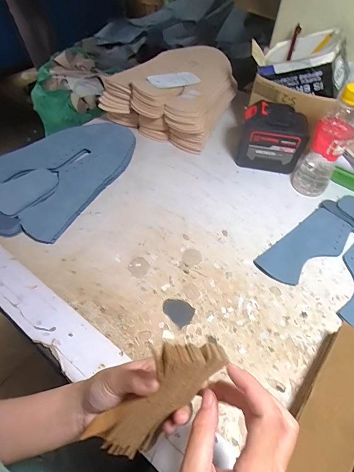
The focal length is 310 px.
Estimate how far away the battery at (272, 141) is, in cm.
58.8
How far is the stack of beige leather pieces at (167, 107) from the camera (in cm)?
67.2
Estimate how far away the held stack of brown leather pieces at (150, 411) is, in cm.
25.4
